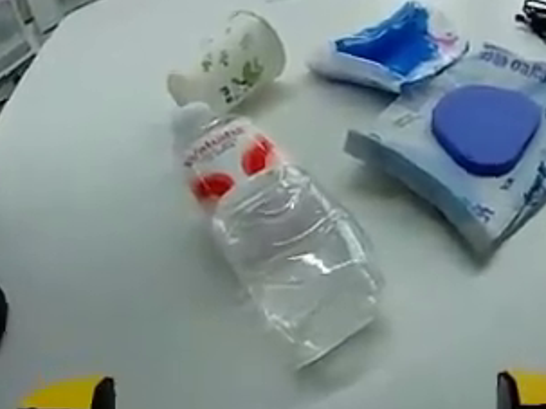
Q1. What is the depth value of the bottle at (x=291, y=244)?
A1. Somewhere near 15.7cm.

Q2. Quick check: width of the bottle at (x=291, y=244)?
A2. 5.1cm wide.

